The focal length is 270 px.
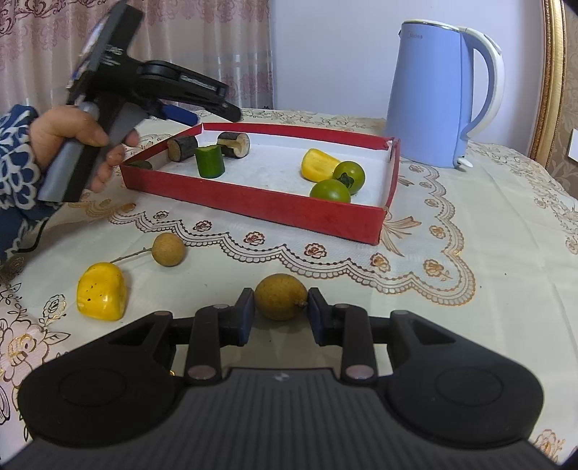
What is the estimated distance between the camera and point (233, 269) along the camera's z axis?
196mm

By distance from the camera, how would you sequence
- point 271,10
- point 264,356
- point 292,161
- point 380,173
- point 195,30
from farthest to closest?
point 271,10
point 195,30
point 292,161
point 380,173
point 264,356

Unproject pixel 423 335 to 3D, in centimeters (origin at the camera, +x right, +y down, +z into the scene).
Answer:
(4.5, 3.4, 7.3)

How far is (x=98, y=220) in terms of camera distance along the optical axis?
0.824 ft

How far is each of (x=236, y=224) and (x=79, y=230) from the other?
0.598ft

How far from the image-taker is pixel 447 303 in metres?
0.161

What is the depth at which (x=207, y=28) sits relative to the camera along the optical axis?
3.043 feet

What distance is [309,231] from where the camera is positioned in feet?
0.756

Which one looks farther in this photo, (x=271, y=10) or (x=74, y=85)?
(x=271, y=10)

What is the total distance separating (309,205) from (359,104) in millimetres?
1032

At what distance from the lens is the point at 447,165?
355mm

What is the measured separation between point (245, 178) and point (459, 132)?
1.053 ft

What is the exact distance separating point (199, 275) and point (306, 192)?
0.474 ft

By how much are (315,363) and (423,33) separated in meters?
0.424

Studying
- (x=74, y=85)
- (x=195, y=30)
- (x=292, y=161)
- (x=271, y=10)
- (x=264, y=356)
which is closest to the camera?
(x=264, y=356)

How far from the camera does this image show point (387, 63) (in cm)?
85.6

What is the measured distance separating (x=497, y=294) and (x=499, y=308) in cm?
1.5

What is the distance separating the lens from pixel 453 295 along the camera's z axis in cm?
16.6

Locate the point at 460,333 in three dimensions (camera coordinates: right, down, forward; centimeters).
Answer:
(11.8, 6.8, 13.9)

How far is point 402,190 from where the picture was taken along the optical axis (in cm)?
29.1

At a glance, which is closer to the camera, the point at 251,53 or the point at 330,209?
the point at 330,209

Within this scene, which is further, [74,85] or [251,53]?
[251,53]

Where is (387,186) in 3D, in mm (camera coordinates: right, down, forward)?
(111, -46, 266)
